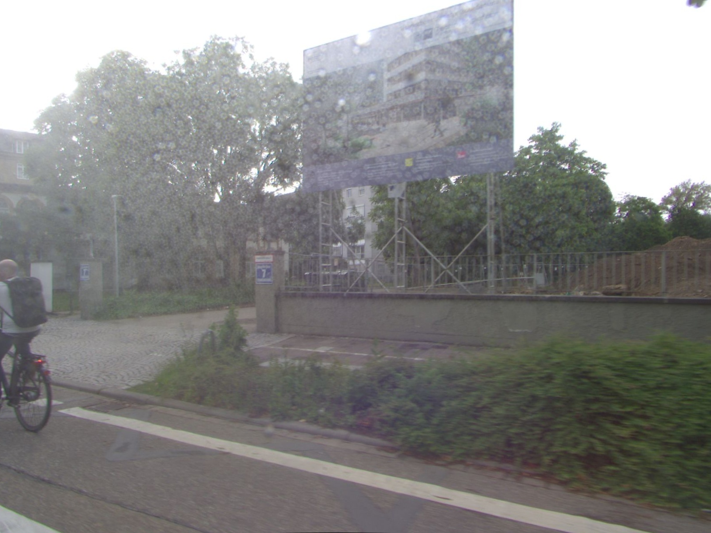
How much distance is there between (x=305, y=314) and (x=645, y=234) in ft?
249

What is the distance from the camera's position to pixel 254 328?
11534mm

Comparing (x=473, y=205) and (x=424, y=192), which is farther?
(x=473, y=205)

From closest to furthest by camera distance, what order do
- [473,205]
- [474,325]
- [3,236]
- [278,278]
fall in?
1. [474,325]
2. [278,278]
3. [3,236]
4. [473,205]

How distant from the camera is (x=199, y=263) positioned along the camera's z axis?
43.2m

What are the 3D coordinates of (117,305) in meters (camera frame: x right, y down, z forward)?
(-7.97, 1.25, 14.18)

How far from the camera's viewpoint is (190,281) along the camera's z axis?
38.4 metres

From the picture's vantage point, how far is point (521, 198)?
31.9 meters

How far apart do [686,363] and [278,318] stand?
8298mm

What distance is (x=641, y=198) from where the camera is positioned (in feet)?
241

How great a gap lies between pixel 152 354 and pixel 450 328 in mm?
5978

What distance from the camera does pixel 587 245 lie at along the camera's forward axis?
61.8m

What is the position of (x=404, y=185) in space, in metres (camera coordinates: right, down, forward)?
(1.09, -1.74, 9.94)

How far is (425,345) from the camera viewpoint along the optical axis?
8.92 m

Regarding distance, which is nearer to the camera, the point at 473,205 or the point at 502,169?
the point at 502,169

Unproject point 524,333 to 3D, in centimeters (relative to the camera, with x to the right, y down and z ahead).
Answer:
(310, 119, 821)

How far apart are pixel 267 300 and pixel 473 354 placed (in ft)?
17.0

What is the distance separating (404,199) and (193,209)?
12.5 m

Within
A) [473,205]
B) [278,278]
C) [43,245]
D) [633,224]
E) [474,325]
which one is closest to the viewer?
[474,325]

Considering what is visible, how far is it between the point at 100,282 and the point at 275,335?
304 inches

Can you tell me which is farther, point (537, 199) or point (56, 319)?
point (537, 199)

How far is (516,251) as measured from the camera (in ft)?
152

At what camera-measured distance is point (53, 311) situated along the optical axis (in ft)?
14.1
